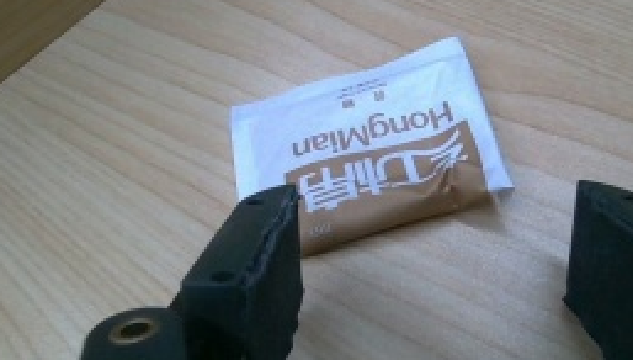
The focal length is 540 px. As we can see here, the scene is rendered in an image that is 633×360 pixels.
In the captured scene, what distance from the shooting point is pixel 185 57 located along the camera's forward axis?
16.1 cm

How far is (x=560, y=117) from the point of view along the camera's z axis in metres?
0.124

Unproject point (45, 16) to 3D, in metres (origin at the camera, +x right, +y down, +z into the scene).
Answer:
(-0.079, -0.048, 0.170)

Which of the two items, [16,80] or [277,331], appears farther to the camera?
[16,80]

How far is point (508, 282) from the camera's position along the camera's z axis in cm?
10.5

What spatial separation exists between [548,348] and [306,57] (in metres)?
0.098

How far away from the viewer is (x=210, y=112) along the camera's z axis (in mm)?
147

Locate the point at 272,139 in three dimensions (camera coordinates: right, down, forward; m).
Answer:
(-0.010, -0.010, 0.132)

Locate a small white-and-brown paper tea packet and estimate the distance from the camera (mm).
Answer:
[370,144], 123 mm

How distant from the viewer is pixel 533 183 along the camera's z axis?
0.380 feet

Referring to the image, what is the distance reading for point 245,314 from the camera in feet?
0.216

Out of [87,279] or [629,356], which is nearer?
[629,356]

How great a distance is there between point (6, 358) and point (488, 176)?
108 mm

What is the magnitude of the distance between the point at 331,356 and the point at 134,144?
0.078 metres

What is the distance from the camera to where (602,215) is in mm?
76

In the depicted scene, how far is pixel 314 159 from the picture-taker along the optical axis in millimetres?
124

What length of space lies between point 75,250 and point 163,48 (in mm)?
65

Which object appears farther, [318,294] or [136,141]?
[136,141]
